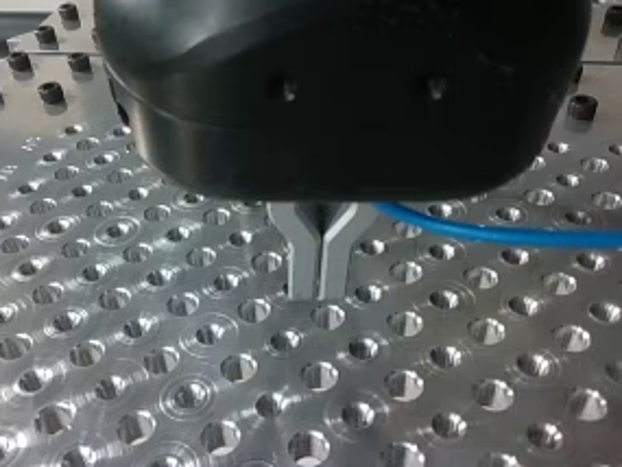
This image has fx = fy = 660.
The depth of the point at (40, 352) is 6.6 inches.
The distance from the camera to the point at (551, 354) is 6.5 inches.
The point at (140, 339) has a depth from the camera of 6.7 inches.
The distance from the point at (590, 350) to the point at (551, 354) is 0.4 inches.
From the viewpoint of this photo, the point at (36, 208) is 8.5 inches away.
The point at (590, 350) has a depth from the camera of 6.5 inches.
